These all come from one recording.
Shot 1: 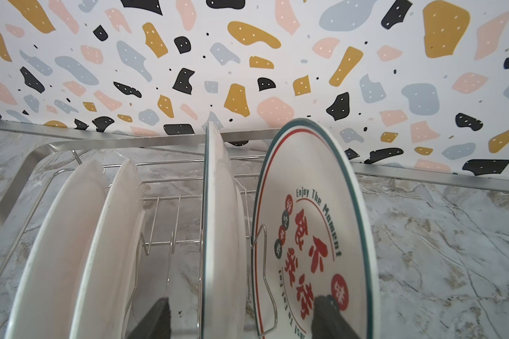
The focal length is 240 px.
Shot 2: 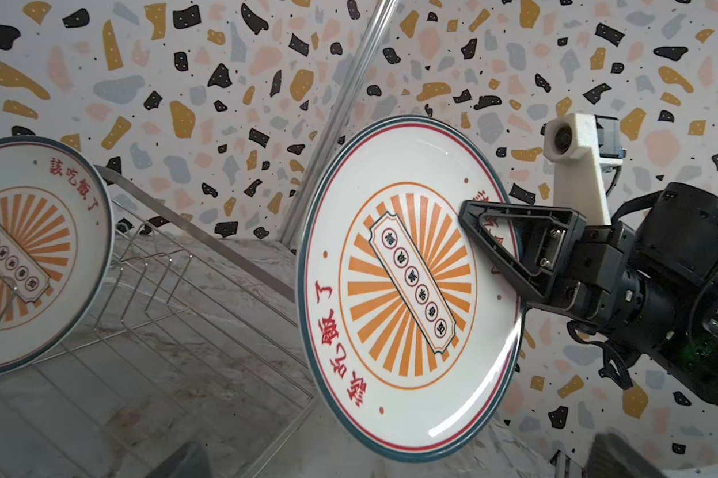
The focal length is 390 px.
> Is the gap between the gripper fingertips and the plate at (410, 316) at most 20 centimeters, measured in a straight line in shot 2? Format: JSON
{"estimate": true}
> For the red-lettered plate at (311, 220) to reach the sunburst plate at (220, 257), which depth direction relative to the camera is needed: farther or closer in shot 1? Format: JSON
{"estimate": "closer"}
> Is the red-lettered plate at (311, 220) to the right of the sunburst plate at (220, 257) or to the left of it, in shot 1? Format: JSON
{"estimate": "right"}
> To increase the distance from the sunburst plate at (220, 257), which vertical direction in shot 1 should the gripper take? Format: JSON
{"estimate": "down"}
